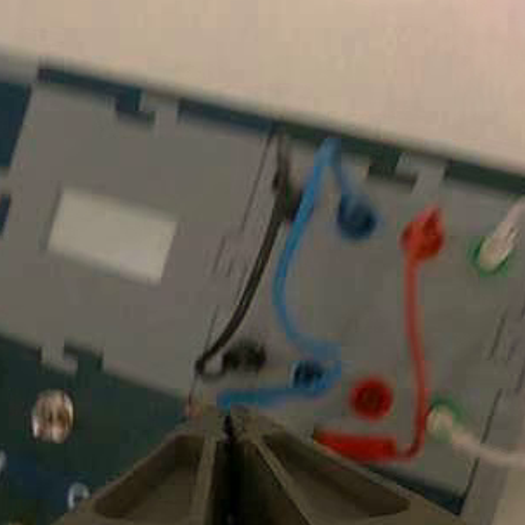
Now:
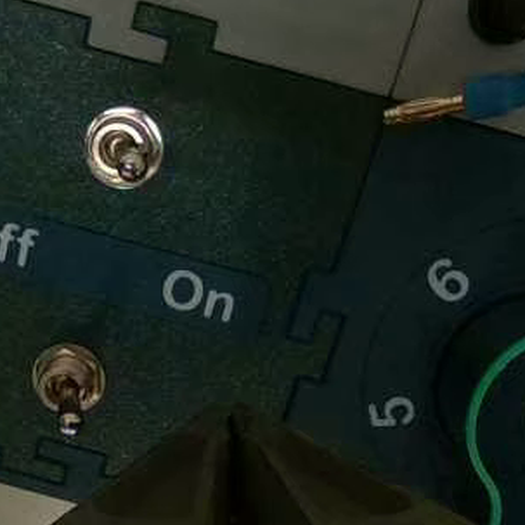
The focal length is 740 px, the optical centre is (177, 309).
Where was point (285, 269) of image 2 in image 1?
hidden
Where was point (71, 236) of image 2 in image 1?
[22, 462]
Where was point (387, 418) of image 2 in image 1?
out of view
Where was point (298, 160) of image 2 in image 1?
[142, 430]
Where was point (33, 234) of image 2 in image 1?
[3, 459]
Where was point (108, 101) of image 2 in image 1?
[47, 391]
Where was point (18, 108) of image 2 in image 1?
[3, 391]
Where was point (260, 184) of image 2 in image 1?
[122, 442]
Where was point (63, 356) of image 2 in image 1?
out of view
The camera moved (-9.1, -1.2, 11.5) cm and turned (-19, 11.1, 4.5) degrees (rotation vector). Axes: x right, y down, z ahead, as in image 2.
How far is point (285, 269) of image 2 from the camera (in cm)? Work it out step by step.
Match in image 1: hidden, so can't triangulate
Estimated depth ≈ 15.8 cm
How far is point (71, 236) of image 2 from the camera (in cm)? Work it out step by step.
Match in image 1: (22, 462)
Lens distortion: small
Corrected for the turn = (22, 462) rotated by (19, -11.1, -4.5) degrees = (-130, 233)
Parallax in x = -130 - 71 = -201 px
Pixels from centre = -130 - 177 = -307 px
Depth = (focal length * move right - pixels from centre * move ahead) / parallax = (740 * (-9.1) - (-307) * 11.5) / (-201) = (-6734 - (-3530.5)) / (-201) = -3203.5 / (-201) = 15.9 cm
